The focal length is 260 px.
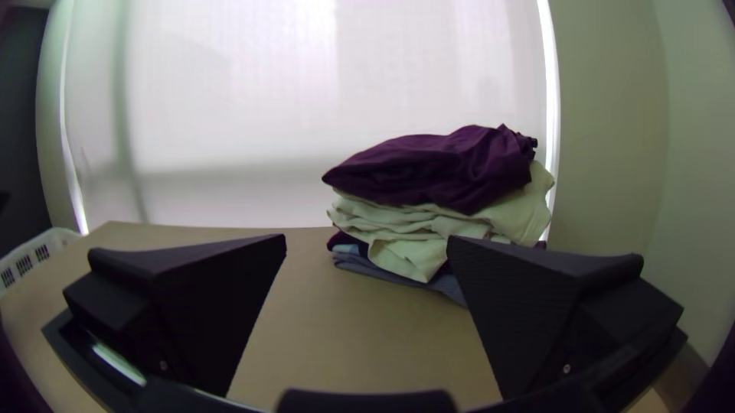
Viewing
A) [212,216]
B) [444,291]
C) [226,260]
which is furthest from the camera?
[212,216]

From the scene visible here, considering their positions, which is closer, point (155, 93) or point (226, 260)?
point (226, 260)

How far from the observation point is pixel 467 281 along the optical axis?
0.088 meters

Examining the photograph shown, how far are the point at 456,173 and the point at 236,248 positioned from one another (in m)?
0.290

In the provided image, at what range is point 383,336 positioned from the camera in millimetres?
258

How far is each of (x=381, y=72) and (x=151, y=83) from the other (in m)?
0.695

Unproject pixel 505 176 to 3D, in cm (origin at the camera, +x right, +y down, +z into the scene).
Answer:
(16.9, 0.1, 29.3)

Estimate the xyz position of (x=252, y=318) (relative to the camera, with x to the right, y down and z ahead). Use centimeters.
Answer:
(-4.0, 5.0, 7.5)

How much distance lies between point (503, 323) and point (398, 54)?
0.617 meters

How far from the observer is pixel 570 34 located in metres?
0.519

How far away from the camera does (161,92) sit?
0.574 meters

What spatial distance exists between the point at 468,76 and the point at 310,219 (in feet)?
1.815

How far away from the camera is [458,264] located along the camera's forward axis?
96 millimetres

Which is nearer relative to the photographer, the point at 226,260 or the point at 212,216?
the point at 226,260

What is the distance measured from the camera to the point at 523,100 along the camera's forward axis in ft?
2.012

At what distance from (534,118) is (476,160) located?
0.479 metres

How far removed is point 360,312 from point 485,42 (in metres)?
0.666

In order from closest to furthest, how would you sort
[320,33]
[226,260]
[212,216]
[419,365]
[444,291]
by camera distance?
1. [226,260]
2. [419,365]
3. [444,291]
4. [320,33]
5. [212,216]

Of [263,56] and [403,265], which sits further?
[263,56]

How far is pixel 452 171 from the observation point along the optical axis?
31.8 centimetres

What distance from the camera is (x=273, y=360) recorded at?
218mm

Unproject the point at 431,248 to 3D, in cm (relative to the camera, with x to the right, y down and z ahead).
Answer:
(7.9, 9.2, 31.3)

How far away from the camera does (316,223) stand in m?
0.676
